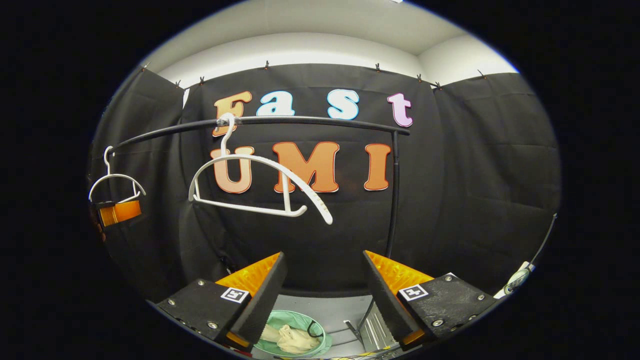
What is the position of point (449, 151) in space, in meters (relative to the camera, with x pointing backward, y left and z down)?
(-0.898, -0.981, -0.273)

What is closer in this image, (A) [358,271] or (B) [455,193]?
(B) [455,193]

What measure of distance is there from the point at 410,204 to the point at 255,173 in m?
1.068

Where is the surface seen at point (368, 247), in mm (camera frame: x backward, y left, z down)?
(-1041, -349, 534)

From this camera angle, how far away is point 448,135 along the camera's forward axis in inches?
34.62

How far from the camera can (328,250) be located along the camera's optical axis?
1.026 m

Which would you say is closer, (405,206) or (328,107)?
(328,107)

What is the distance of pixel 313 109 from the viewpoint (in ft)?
2.874

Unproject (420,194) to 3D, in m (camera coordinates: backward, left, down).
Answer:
(-0.994, -0.725, 0.090)

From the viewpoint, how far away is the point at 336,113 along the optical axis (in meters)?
0.881

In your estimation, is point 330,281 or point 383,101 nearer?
point 383,101

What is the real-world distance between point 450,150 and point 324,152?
966 mm

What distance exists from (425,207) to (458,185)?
0.337 metres

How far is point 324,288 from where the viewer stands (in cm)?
110.1

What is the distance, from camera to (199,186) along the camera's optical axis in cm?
92.8

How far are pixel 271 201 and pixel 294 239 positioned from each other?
1.082ft

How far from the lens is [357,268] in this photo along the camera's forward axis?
3.507ft

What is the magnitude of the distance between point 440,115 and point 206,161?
71.48 inches

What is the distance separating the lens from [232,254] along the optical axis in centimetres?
105.6

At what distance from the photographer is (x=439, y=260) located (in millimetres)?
1060

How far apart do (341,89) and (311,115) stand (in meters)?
0.298
